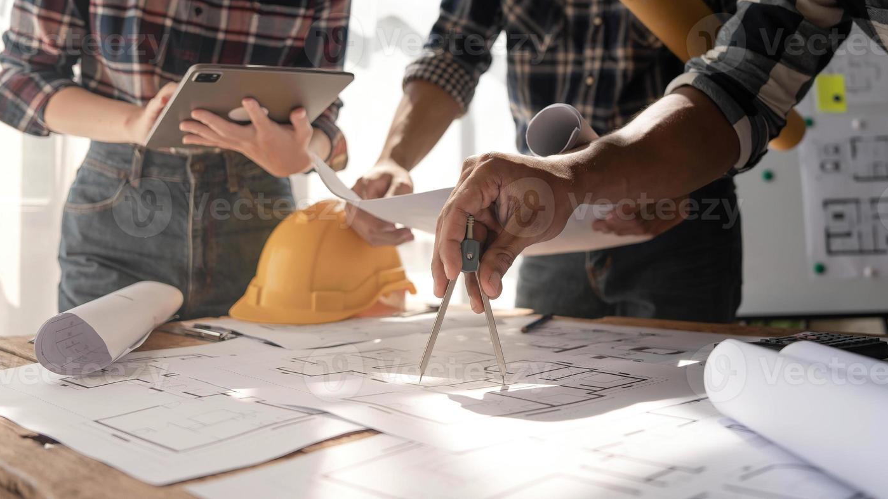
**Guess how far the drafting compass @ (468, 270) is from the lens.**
Close to 0.9 m.

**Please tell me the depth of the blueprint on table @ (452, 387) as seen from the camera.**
The blueprint on table @ (452, 387) sits about 0.9 m away.

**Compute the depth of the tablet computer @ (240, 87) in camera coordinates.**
Roughly 1.4 m from the viewpoint.

